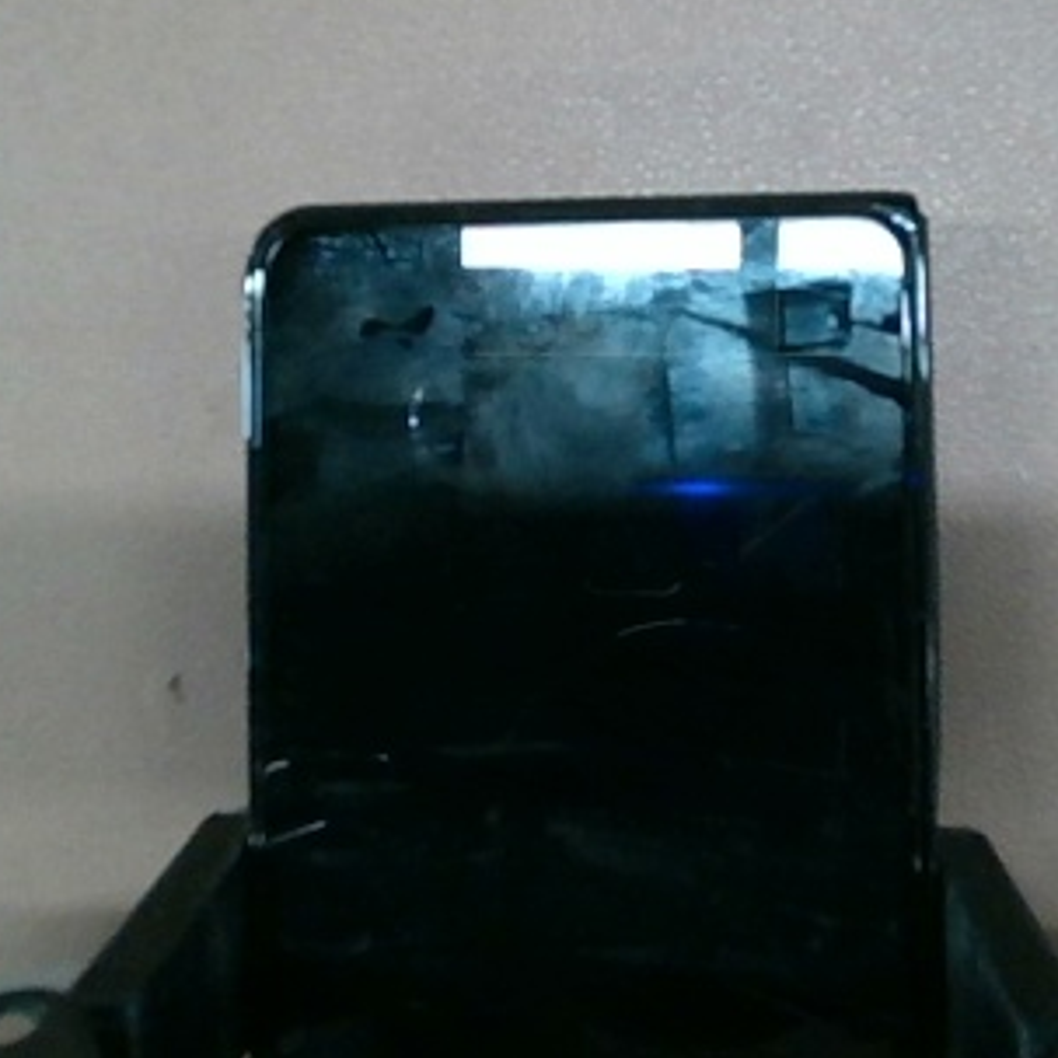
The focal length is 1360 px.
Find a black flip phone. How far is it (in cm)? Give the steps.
Location: (591, 588)
Opposite edges: (249, 697), (930, 688)
Span in the image = sqrt((930 - 249)^2 + (697 - 688)^2) = 681 px
Physical span ≈ 7.0 cm
Distance from the camera = focal length * physical span / span in the image = 1360 * 7.0 / 681 = 14.0 cm
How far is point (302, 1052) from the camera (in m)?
0.140
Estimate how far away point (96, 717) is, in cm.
15.3
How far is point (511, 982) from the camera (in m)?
0.139
